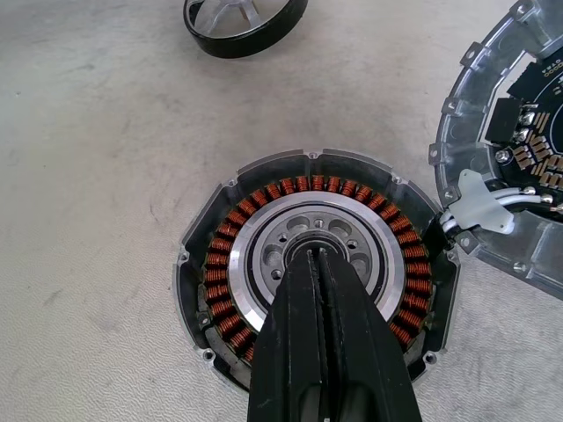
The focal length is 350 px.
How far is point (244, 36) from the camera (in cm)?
20.2
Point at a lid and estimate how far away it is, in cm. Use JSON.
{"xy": [511, 228], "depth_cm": 9.4}
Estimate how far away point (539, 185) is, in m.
0.093
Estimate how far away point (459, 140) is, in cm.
11.2
